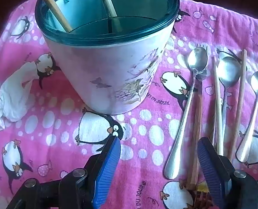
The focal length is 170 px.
does pixel (204, 36) exceed 20 inches in distance from the camera
(a) No
(b) Yes
-> a
In this image, is the pink penguin cloth near (48, 129) over 3.5 inches away from the camera?
(a) Yes
(b) No
-> a
Depth check: which is nearer the camera, pixel (202, 159) or the white floral holder near (116, 74)?
(a) the white floral holder near (116, 74)
(b) pixel (202, 159)
-> b
What's the depth of pixel (122, 103) in this frame?
(a) 56.6 inches
(b) 28.1 inches
(c) 6.9 inches
(d) 13.9 inches
-> c
How much distance separates the camera from pixel (22, 154)?
(a) 4.4 inches
(b) 6.5 inches
-> b
Find which of pixel (66, 70) and pixel (115, 150) lies farther from the camera.
(a) pixel (66, 70)
(b) pixel (115, 150)
-> a
